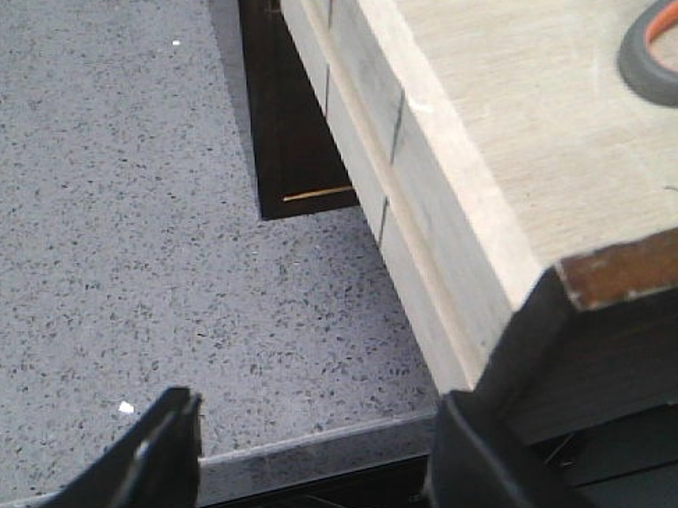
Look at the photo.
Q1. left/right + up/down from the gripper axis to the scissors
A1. 4.5 in right and 1.6 in up

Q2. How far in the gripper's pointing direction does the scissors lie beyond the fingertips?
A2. about 5.1 in

